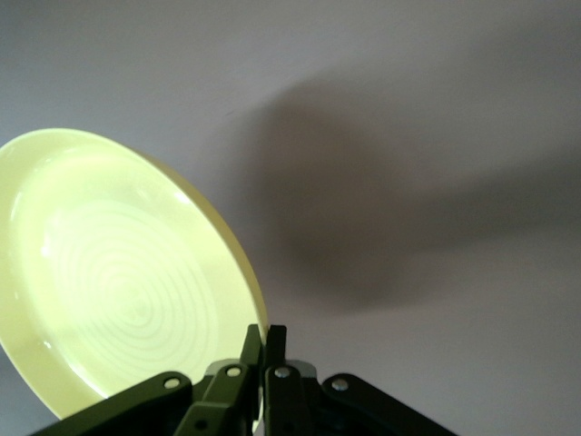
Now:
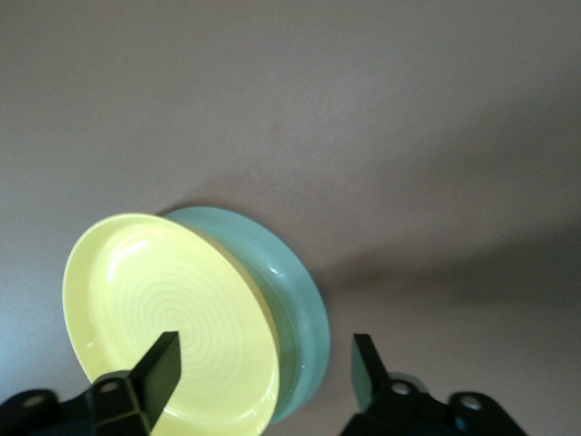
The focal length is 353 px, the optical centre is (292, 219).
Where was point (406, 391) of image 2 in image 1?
on the gripper
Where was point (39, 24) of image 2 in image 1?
[12, 116]
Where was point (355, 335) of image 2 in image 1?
on the gripper
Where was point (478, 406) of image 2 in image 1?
on the gripper
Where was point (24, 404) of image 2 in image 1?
on the gripper
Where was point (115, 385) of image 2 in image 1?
on the gripper
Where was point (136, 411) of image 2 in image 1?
on the gripper
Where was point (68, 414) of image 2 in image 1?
on the gripper
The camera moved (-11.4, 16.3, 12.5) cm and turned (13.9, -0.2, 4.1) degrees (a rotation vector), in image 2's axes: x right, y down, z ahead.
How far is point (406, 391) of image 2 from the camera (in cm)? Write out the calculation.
Same point in image 1: it moves with the camera, so can't triangulate
Estimated depth ~ 10.7 cm
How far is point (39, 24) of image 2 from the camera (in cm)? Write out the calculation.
Same point in image 1: (12, 116)
Lens distortion: small
Without the rotation = (12, 116) rotated by (-13.9, 0.2, -4.1) degrees = (20, 224)
Disparity in y = 224 - 24 = 200 px
Pixels from centre = 224 - 219 = 5 px
Depth = (focal length * move down - pixels from centre * move ahead) / disparity = (353 * 16.3 - 5 * 12.5) / 200 = (5753.9 - 62.5) / 200 = 5691.4 / 200 = 28.5 cm
